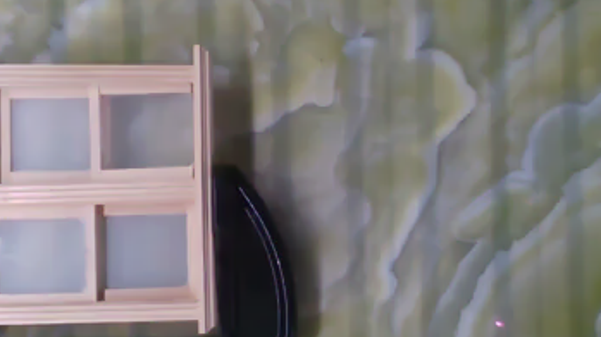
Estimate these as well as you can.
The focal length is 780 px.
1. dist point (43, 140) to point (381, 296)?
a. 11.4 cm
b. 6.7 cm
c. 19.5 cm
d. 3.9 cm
c
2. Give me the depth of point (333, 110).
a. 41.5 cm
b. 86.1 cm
a
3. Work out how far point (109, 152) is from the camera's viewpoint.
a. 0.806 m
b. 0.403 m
b
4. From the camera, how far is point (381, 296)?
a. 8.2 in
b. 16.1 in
b
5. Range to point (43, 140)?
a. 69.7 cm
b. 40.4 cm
b
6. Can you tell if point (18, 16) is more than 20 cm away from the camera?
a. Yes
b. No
a
